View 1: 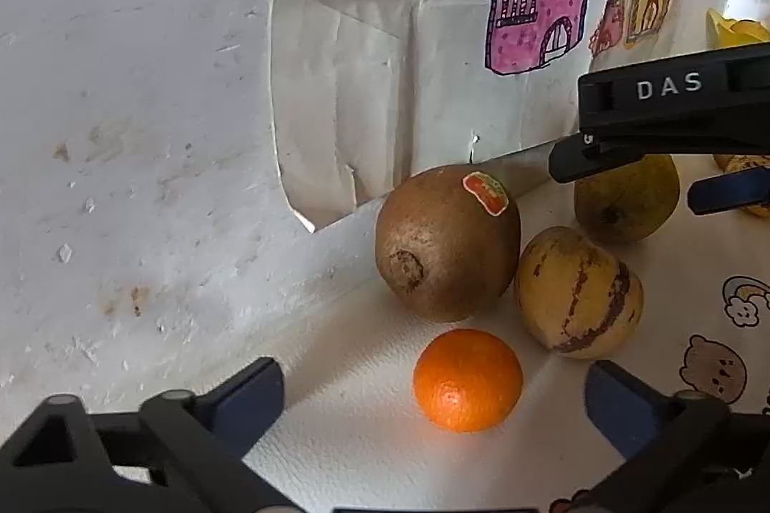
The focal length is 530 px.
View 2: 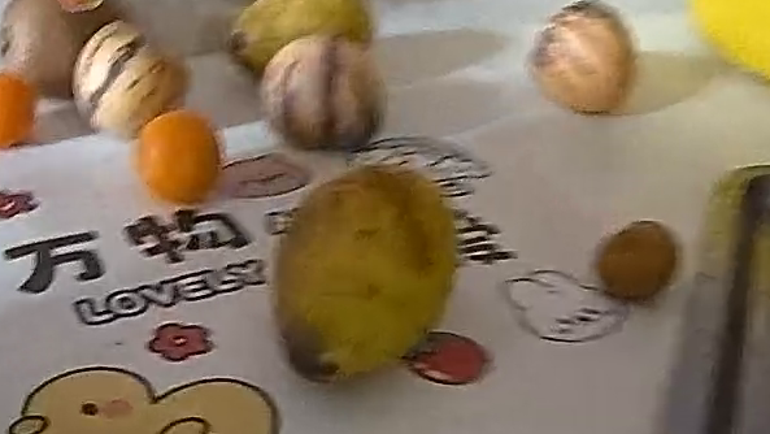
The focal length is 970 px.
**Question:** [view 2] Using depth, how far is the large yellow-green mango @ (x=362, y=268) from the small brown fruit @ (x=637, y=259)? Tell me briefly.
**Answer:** ~111 mm

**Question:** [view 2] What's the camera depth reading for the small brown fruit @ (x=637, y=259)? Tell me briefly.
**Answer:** 327 mm or so.

